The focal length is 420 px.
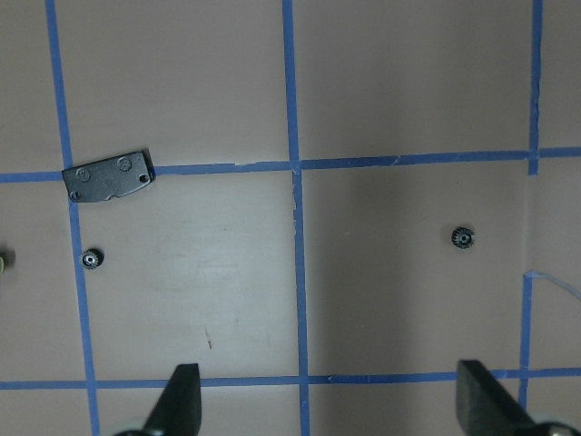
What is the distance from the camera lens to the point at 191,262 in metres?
0.46

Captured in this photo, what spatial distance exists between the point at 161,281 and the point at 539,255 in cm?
40.5

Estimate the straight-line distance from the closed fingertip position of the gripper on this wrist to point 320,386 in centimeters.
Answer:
33.7

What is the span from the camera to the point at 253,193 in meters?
0.44

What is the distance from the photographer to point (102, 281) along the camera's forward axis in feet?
1.51

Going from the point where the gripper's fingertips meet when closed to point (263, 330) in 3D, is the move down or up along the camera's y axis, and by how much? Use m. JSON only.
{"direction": "down", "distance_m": 0.064}

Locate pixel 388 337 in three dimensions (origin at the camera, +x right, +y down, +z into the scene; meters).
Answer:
(0.104, 0.129, 0.460)

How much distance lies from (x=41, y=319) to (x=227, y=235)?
23.2 centimetres

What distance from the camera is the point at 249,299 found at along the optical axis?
1.505 ft

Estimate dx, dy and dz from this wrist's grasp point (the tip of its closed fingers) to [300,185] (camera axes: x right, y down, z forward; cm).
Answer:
(-0.4, -9.3, 27.9)

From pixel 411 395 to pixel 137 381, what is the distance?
1.012 feet

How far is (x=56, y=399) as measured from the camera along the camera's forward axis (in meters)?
0.48

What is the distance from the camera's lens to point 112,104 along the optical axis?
43.4cm

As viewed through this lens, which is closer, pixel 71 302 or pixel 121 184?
pixel 121 184

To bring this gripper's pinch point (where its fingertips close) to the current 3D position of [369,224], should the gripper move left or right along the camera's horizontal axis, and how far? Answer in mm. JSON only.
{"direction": "right", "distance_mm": 68}

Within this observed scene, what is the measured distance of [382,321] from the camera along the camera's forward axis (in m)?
0.46

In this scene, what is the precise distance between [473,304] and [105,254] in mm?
400

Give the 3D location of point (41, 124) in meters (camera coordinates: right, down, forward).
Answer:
(-0.263, -0.099, 0.439)

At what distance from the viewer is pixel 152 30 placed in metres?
0.42

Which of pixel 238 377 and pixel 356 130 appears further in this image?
pixel 238 377

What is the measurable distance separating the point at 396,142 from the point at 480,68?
0.11 metres

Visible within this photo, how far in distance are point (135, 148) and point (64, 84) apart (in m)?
0.10

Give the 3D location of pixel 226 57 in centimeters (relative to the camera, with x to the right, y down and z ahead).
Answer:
(-6.7, -16.3, 42.4)

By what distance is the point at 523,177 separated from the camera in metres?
0.43

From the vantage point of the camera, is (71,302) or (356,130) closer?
(356,130)
